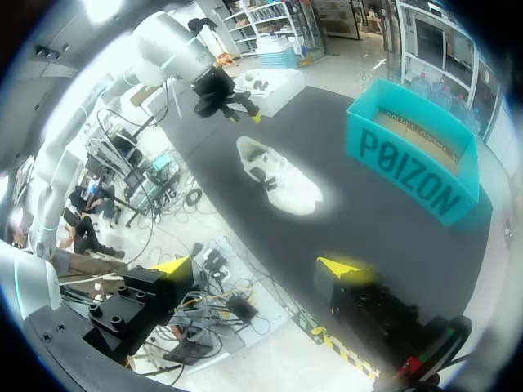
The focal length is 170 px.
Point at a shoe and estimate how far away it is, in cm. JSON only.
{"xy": [292, 193], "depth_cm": 40.3}
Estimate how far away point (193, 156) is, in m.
0.737
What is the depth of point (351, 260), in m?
0.334
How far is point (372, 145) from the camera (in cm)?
34.7
